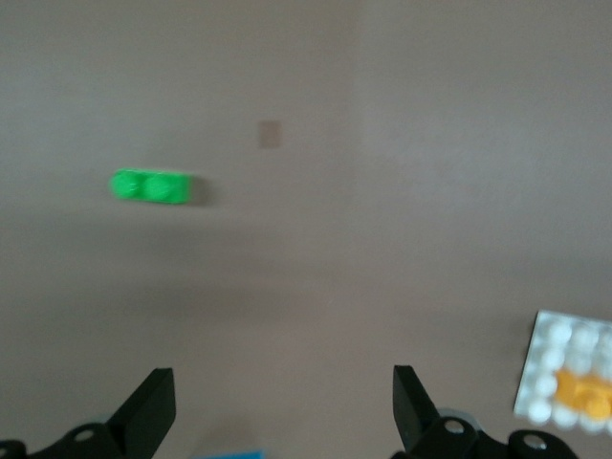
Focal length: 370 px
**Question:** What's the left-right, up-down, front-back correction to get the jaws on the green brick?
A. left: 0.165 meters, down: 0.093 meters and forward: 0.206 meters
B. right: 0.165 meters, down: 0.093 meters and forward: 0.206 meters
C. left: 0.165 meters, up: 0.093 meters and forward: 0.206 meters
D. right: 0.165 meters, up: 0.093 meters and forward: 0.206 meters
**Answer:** C.

